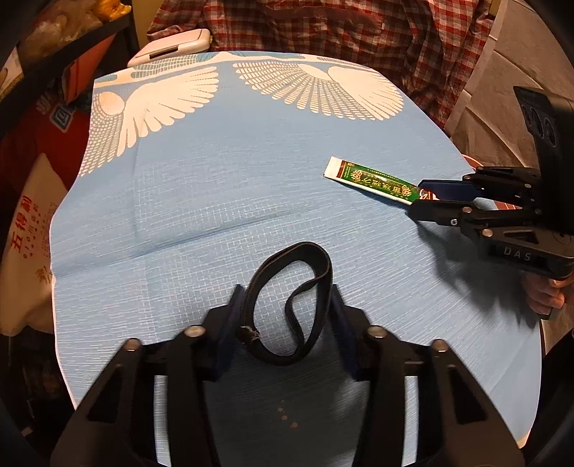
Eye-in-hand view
Q: Find the distance between the spot at (x=423, y=219) and the camera. Give it in centimeters. Number only.
A: 14.9
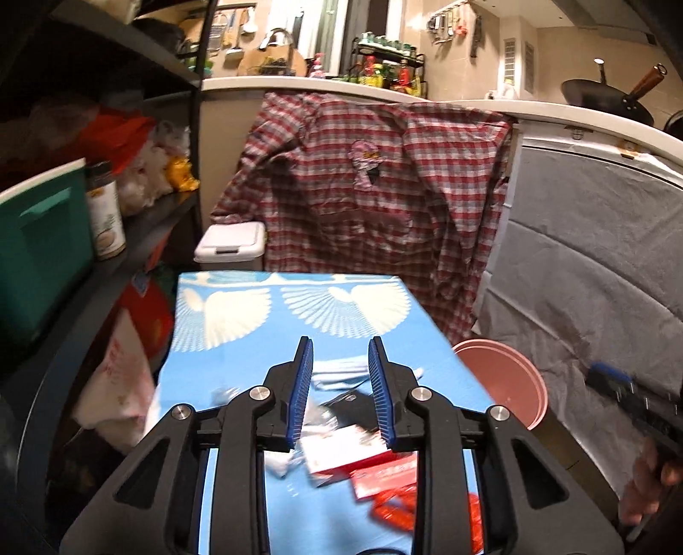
Q: Find the distance between the spot at (x=134, y=375) and the camera. Give it in centimeters. Number only.
A: 34.5
